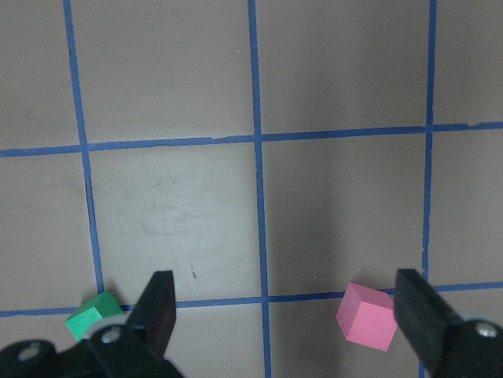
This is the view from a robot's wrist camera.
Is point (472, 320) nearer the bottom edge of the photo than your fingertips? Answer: Yes
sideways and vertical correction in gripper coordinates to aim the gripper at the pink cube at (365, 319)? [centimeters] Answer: 12.5 centimeters right, 20.0 centimeters down
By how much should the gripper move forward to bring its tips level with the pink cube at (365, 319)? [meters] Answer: Roughly 0.297 meters
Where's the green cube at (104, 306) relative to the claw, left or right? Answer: Left
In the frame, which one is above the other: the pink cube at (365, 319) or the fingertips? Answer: The fingertips
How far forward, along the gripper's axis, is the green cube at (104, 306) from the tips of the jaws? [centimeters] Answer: Roughly 30.8 centimeters
